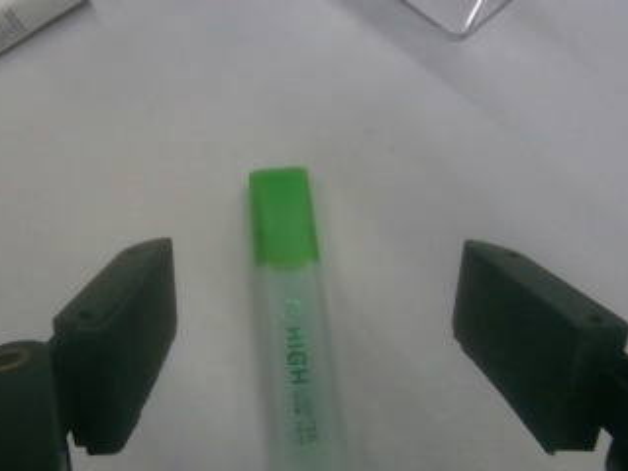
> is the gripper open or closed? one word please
open
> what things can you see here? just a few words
highlighter, white printed item, clear-edged item, gripper fingers
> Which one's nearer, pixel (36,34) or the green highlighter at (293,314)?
In the depth comparison of pixel (36,34) and the green highlighter at (293,314), the closer one is the green highlighter at (293,314).
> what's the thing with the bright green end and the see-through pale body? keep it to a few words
a green highlighter
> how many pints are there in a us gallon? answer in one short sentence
there are 8 pints in a us gallon.
